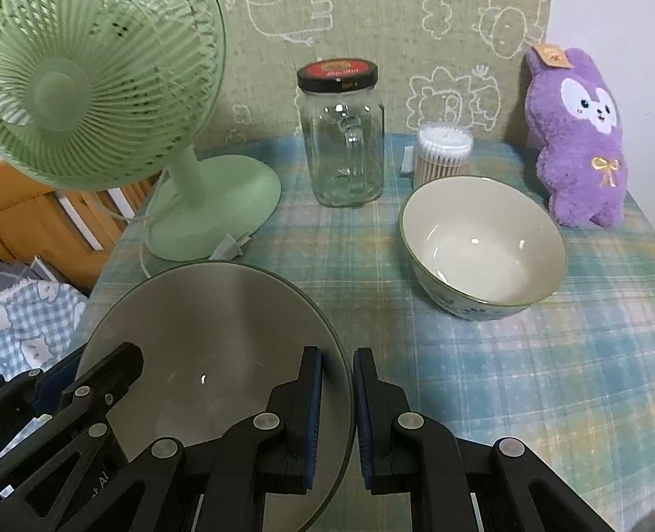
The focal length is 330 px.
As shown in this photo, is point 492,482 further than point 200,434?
No

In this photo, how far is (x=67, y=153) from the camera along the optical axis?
0.16m

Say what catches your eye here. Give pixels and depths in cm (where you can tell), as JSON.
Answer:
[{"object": "purple plush", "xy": [580, 134], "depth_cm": 24.5}, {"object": "glass jar", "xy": [343, 134]}, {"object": "green desk fan", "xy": [99, 70], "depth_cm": 12.8}, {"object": "cotton swab tub", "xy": [444, 153], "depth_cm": 27.4}]

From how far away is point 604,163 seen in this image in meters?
0.24

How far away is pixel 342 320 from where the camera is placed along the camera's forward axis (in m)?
0.25

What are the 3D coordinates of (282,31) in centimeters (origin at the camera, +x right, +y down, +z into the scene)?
(-5.4, -27.4, 30.7)

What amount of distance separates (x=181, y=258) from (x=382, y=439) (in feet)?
0.97

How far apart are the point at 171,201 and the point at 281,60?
213 mm

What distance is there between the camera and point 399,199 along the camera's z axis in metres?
0.34

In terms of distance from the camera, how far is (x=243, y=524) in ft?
0.15

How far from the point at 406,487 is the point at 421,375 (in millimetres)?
163

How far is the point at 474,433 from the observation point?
184 mm

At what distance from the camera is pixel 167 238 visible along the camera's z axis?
0.32 meters

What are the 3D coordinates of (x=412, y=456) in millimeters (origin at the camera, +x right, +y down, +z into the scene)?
(20, 46, 67)

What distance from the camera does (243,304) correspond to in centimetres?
14.4

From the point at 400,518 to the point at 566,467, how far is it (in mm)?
124

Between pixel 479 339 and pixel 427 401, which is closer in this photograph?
pixel 427 401
